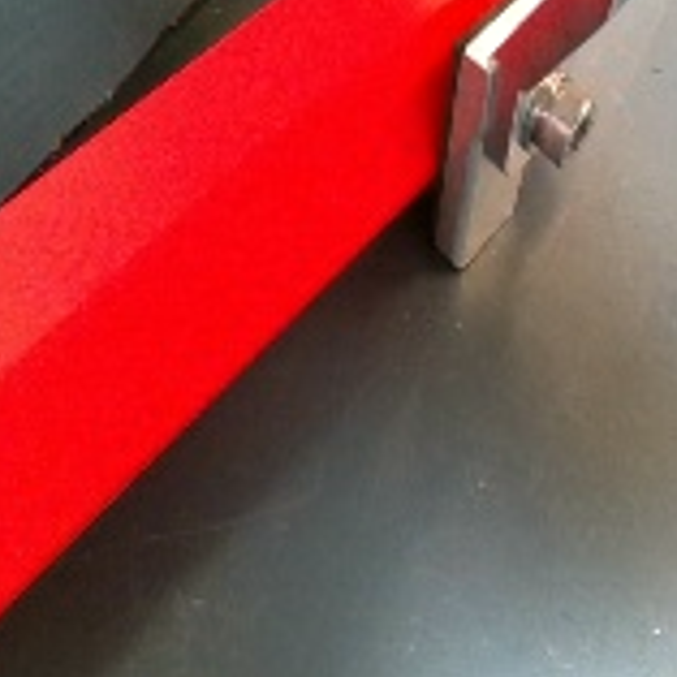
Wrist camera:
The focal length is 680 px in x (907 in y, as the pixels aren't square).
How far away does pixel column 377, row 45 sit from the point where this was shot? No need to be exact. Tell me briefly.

The camera is 108 mm from pixel column 377, row 45.

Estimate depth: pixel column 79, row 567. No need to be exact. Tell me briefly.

Its depth is about 113 mm.

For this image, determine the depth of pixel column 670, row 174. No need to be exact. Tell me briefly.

146 mm or so.

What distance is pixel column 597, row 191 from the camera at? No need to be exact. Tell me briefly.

It's roughly 144 mm from the lens.

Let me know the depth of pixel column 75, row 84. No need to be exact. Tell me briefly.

Maybe 139 mm.

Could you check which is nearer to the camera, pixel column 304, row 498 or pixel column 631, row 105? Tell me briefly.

Closer: pixel column 304, row 498

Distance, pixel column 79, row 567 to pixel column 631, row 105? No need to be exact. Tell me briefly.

They're about 137 mm apart.

